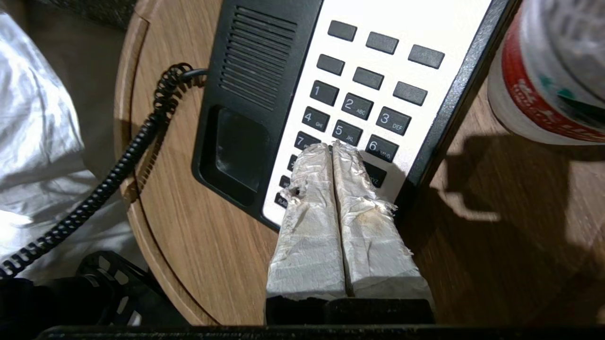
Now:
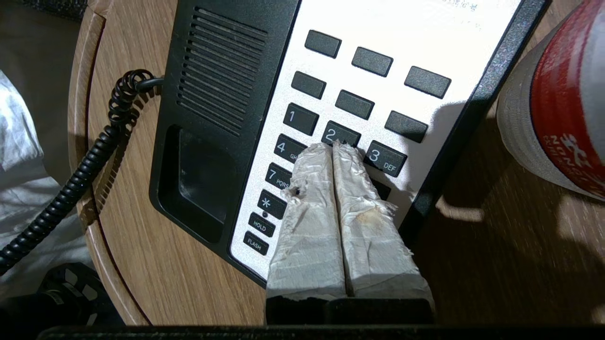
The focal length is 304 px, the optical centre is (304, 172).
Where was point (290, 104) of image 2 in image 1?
[315, 81]
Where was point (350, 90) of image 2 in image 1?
[364, 67]
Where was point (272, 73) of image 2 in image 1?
[300, 57]
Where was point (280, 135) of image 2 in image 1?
[307, 107]
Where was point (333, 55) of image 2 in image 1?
[351, 40]
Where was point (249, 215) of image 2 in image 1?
[280, 178]
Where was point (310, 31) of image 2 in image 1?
[332, 21]
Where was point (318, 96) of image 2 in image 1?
[339, 73]
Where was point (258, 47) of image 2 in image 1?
[289, 36]
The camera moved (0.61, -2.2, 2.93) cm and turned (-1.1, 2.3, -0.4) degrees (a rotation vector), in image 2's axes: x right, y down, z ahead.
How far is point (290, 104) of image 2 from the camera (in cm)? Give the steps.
In image 1: (315, 81)
Lens distortion: small
Without the rotation = (315, 81) rotated by (1.1, -2.3, 0.4) degrees = (303, 75)
Disparity in y = 75 − 104 = -29 px
Pixels from centre = 75 − 172 = -97 px
Depth = (focal length × move down − pixels from centre × move ahead) / disparity = (304 × (-2.2) − (-97) × 2.93) / (-29) = (-668.8 − (-284.21)) / (-29) = -384.59 / (-29) = 13.3 cm
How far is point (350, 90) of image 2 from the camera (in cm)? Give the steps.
In image 1: (364, 67)
Lens distortion: small
Without the rotation = (364, 67) rotated by (1.1, -2.3, 0.4) degrees = (353, 62)
Disparity in y = 62 − 90 = -28 px
Pixels from centre = 62 − 172 = -110 px
Depth = (focal length × move down − pixels from centre × move ahead) / disparity = (304 × (-2.2) − (-110) × 2.93) / (-28) = (-668.8 − (-322.3)) / (-28) = -346.5 / (-28) = 12.4 cm
